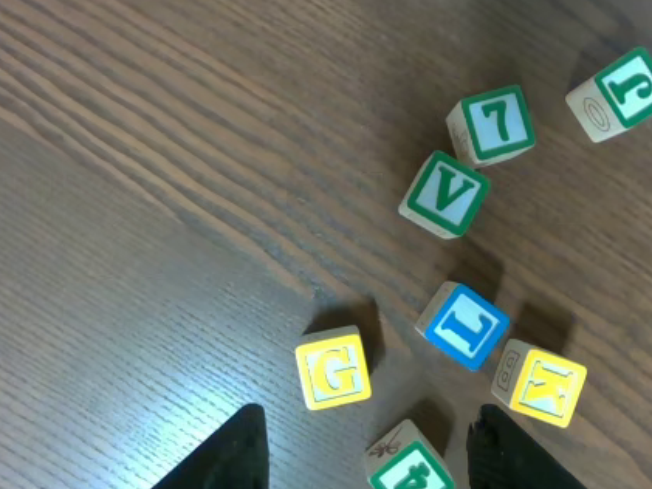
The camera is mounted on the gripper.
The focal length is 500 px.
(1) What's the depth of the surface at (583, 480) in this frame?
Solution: About 25.1 centimeters
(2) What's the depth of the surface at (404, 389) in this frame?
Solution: About 25.5 centimeters
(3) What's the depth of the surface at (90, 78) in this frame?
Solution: About 26.3 centimeters
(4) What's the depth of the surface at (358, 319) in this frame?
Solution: About 25.6 centimeters
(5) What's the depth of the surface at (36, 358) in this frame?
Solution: About 25.9 centimeters
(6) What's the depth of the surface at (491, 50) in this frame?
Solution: About 25.9 centimeters
